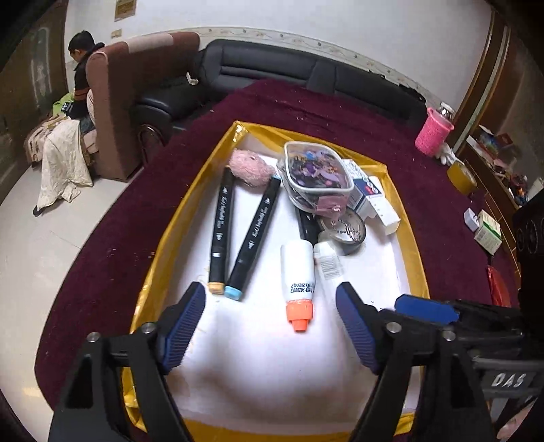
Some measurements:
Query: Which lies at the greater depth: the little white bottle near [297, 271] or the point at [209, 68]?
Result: point at [209, 68]
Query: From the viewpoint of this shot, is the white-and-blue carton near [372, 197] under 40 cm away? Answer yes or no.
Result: yes
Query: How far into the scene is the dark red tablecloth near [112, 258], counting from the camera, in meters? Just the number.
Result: 0.15
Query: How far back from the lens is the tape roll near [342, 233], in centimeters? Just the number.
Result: 20
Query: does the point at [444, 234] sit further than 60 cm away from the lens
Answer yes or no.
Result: no
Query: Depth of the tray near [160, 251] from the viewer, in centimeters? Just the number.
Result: 12
